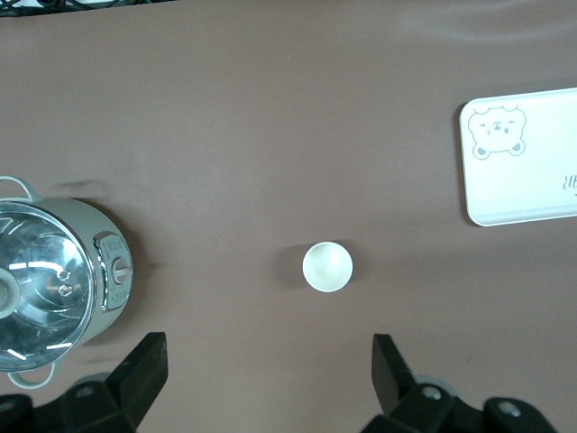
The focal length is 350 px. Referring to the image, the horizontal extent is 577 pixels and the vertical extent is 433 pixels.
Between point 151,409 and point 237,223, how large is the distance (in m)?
0.377

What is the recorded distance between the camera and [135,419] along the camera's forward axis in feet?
0.398

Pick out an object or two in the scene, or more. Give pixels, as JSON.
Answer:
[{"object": "glass lid", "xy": [53, 285]}]

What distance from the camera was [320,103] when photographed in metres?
0.606

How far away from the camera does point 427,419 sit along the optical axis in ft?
0.303

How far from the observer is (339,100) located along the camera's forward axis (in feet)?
1.987

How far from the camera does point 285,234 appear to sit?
618 mm

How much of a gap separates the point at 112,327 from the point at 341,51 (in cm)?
63.5

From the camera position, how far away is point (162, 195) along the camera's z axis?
612 millimetres

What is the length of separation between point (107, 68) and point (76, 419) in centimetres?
65.2

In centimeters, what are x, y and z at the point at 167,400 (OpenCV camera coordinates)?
(-22.7, 33.0, 63.3)

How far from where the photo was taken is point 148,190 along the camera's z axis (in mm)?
612

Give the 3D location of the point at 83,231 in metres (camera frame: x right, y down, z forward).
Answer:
(-0.303, 0.016, 0.505)

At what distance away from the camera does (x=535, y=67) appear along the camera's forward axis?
60.5 cm

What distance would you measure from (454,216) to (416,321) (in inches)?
7.91
